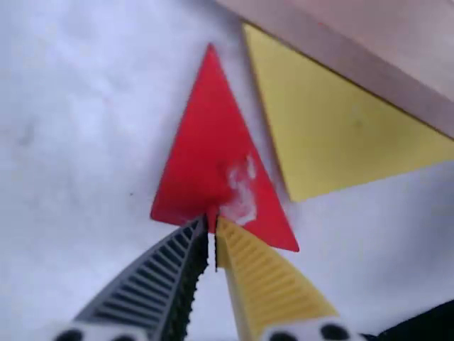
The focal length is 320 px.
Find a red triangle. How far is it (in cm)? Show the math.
Pixel: (213, 163)
Endpoints: (158, 188), (255, 147)
Span in the image = √((255 − 158)² + (188 − 147)²) = 105 px
Physical span ≈ 4.3 cm
Distance = focal length × physical span ÷ span in the image = 320 × 4.3 ÷ 105 = 13.1 cm
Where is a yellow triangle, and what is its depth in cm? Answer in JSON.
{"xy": [333, 136], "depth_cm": 11.7}
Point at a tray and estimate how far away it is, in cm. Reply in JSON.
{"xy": [355, 64], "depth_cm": 10.5}
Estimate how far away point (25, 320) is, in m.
0.185
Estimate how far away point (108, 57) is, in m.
0.107
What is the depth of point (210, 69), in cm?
10.6
